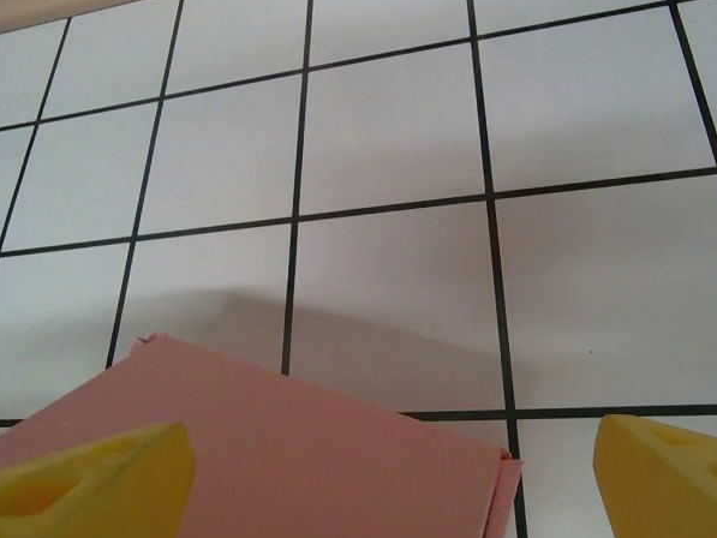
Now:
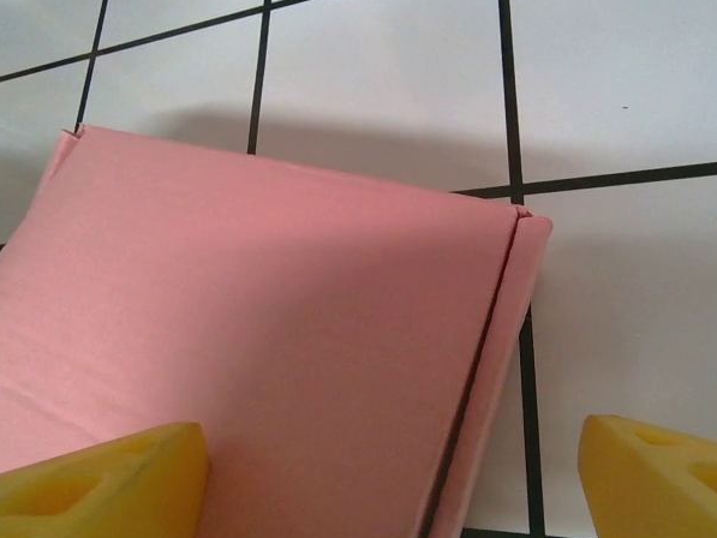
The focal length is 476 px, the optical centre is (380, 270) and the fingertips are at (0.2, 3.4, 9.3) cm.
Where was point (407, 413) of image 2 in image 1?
out of view
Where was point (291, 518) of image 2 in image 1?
out of view
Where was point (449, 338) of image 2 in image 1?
out of view
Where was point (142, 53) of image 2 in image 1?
[182, 241]
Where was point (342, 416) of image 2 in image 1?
out of view
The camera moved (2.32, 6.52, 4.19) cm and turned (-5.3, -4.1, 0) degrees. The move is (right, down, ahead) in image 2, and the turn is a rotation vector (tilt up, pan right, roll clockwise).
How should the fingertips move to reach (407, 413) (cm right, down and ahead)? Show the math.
Same point in image 1: out of view, so can't triangulate
Estimated depth ≈ 9.3 cm
Right of the camera = (x - centre x) · depth / focal length = (407 - 380) · 9.3 / 476 = 0.5 cm
Down from the camera = (y - centre y) · depth / focal length = (413 - 270) · 9.3 / 476 = 2.8 cm
From the fingertips = (right, down, depth) - fingertips = (0.5, 2.8, 9.3) - (0.2, 3.4, 9.3) = (0.3, -0.6, 0.0) cm
Between the fingers? yes
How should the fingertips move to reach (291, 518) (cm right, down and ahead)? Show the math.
Same point in image 1: out of view, so can't triangulate
Estimated depth ≈ 9.0 cm
Right of the camera = (x - centre x) · depth / focal length = (291 - 380) · 9.0 / 476 = -1.7 cm
Down from the camera = (y - centre y) · depth / focal length = (518 - 270) · 9.0 / 476 = 4.7 cm
From the fingertips = (right, down, depth) - fingertips = (-1.7, 4.7, 9.0) - (0.2, 3.4, 9.3) = (-1.9, 1.3, -0.3) cm
Between the fingers? yes
